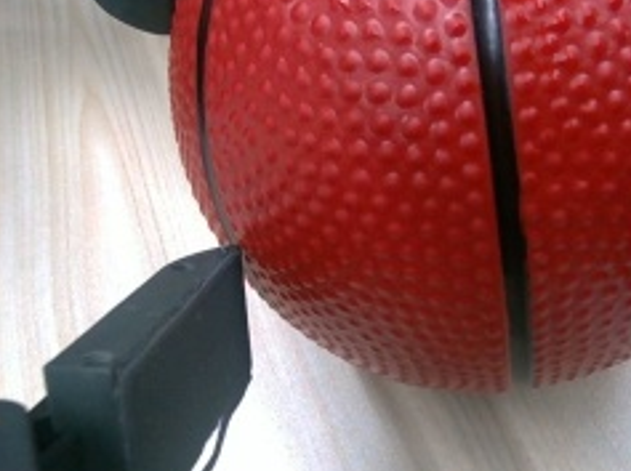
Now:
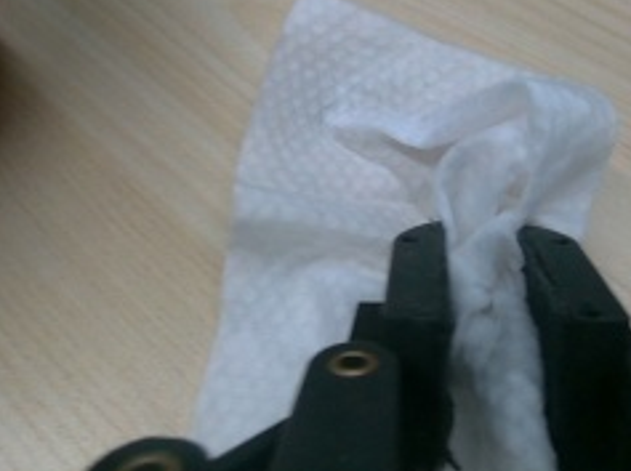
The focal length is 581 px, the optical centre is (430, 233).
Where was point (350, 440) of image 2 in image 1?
on the gripper
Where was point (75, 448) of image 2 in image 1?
out of view
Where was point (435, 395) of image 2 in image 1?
on the gripper
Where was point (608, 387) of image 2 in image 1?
on the gripper
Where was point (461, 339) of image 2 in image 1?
out of view
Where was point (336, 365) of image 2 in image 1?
on the gripper
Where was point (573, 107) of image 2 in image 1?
out of view
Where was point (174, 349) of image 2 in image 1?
out of view
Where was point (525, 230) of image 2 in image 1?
out of view
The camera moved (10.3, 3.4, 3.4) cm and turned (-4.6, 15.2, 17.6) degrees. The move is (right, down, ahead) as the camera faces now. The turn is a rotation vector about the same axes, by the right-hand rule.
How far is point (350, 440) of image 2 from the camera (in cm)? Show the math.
Same point in image 1: it moves with the camera, so can't triangulate
Depth ~ 5.5 cm
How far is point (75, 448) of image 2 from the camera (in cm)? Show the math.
Same point in image 1: out of view, so can't triangulate
Depth ~ 10.3 cm
